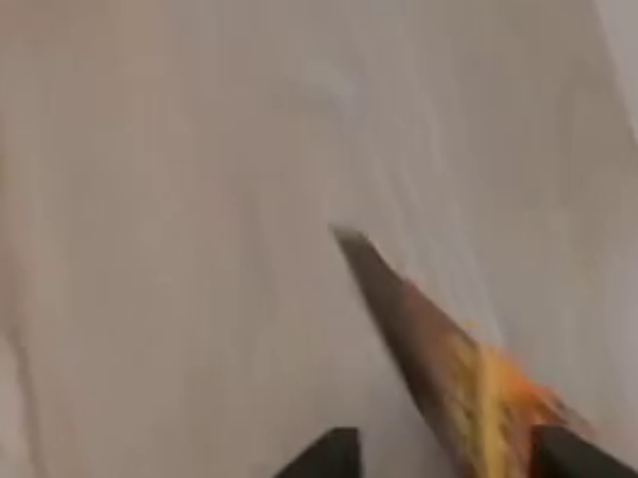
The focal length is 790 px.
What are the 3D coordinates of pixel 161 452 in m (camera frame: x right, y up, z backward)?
(-0.044, -0.061, -0.221)

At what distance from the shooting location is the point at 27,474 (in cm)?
23.2

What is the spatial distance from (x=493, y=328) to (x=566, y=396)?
0.084 ft

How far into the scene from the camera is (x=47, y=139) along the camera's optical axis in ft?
0.847

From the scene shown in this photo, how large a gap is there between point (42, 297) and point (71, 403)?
0.035 meters

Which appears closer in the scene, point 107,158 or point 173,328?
point 173,328

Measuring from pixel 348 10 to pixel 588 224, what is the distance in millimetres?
95

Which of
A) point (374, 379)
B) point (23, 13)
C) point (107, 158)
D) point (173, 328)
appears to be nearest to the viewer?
point (374, 379)

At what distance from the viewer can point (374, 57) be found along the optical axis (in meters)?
0.233

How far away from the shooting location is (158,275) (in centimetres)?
23.5

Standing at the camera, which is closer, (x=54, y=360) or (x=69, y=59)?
(x=54, y=360)

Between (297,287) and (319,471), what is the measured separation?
0.137 metres

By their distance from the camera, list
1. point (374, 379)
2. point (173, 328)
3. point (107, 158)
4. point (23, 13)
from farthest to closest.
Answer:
point (23, 13)
point (107, 158)
point (173, 328)
point (374, 379)

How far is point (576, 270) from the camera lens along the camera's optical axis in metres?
0.202

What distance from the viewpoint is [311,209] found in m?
0.227

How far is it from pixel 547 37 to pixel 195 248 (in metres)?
0.116

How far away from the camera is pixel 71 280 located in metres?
0.243

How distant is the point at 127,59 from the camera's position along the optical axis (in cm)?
25.7

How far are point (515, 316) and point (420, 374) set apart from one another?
0.029 metres

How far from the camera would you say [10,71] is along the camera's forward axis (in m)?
0.269

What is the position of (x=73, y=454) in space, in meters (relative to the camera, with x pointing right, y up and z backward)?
(-0.071, -0.063, -0.229)

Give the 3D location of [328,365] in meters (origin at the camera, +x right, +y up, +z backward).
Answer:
(0.003, -0.035, -0.214)

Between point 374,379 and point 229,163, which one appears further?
point 229,163
